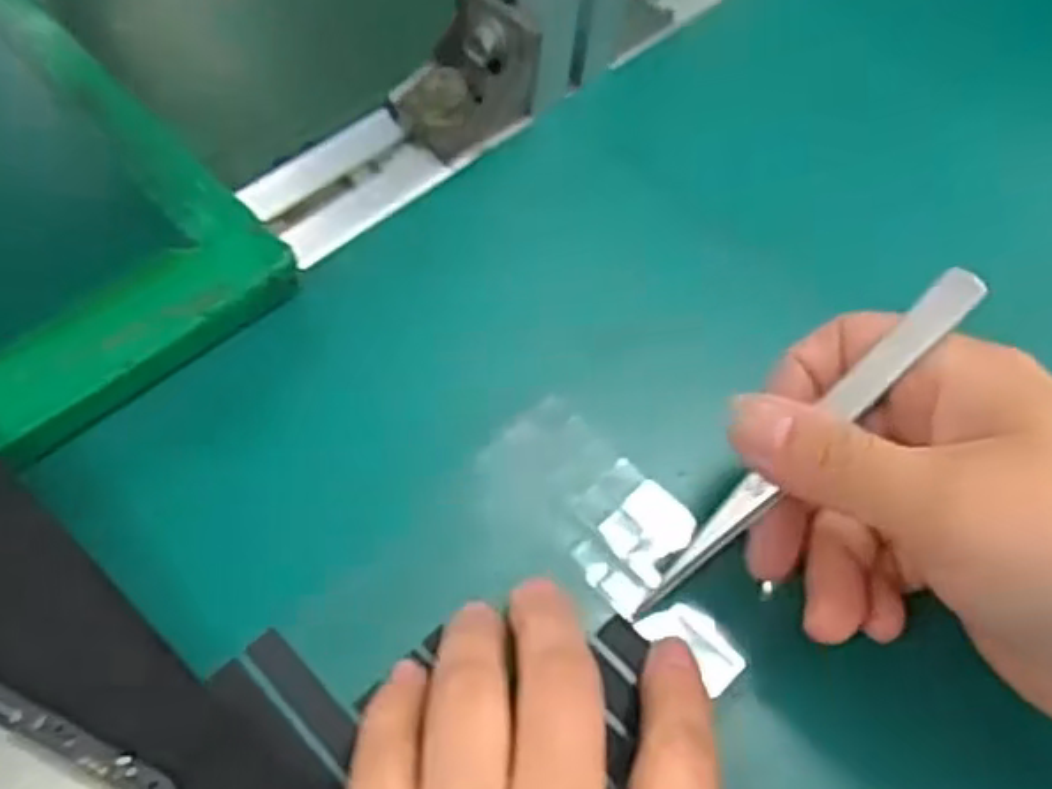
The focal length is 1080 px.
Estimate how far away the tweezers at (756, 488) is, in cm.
28.1
